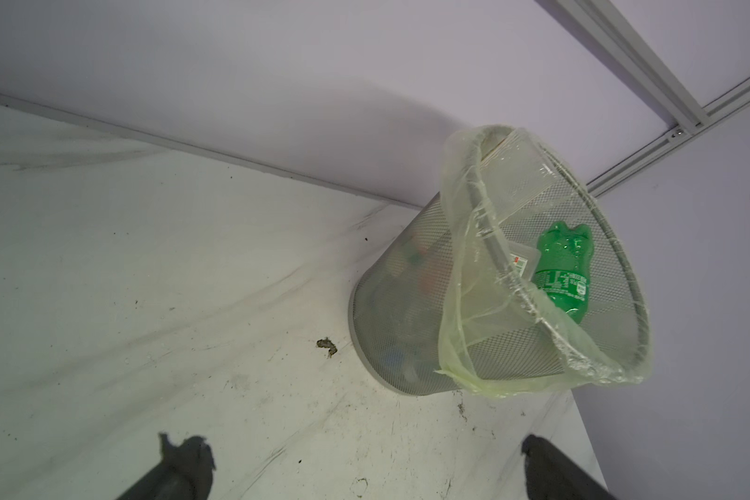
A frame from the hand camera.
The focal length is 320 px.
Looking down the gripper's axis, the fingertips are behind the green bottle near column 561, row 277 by 0.258 m.
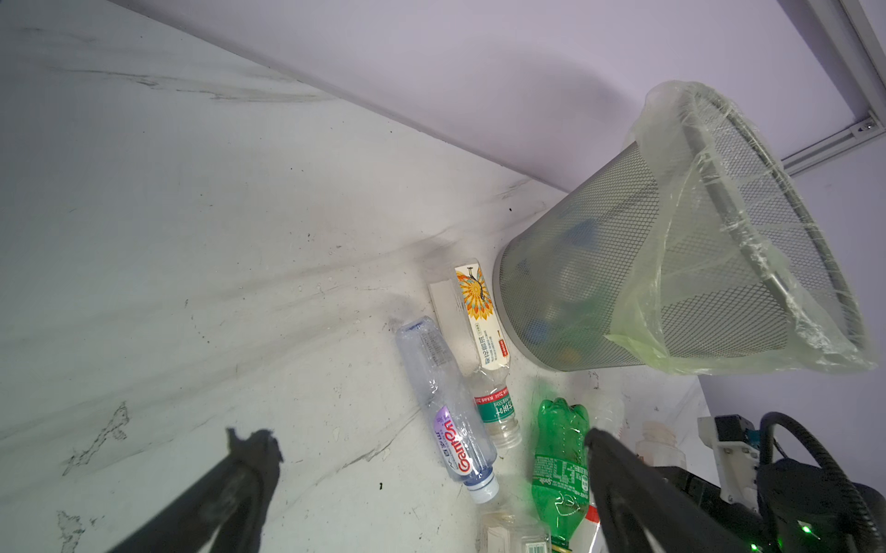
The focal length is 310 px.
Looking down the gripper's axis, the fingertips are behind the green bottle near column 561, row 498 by 0.137 m.
